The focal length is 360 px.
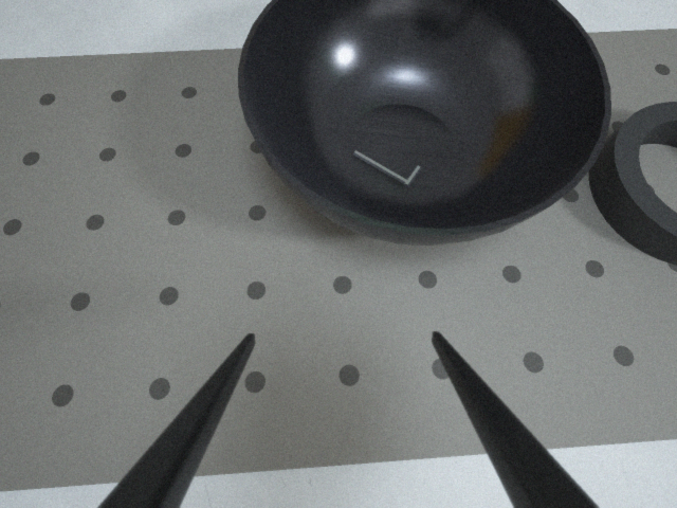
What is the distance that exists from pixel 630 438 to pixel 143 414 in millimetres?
253

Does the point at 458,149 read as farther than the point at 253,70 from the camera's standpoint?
Yes

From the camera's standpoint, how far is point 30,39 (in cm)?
28.6

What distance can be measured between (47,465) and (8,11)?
35.0 cm

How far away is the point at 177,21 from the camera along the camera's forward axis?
11.55 inches

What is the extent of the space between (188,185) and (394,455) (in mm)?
201

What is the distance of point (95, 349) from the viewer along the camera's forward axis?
0.658 feet

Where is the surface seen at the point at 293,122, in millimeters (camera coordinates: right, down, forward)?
(-28, -83, 227)

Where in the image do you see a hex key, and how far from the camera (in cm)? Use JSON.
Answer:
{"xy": [387, 170], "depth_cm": 23.3}

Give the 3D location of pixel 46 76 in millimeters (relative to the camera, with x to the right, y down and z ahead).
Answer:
(-218, -132, 270)

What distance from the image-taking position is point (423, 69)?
255 mm

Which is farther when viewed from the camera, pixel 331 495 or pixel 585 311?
pixel 585 311

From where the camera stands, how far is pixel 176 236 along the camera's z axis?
0.737ft

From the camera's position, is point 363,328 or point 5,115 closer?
point 363,328

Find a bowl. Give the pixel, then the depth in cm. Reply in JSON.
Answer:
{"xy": [427, 106], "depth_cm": 25.5}

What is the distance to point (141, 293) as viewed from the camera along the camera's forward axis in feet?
0.695

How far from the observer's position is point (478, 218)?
20.1 cm

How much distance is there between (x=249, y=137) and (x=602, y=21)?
0.302 m

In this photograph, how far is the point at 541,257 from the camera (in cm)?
22.1
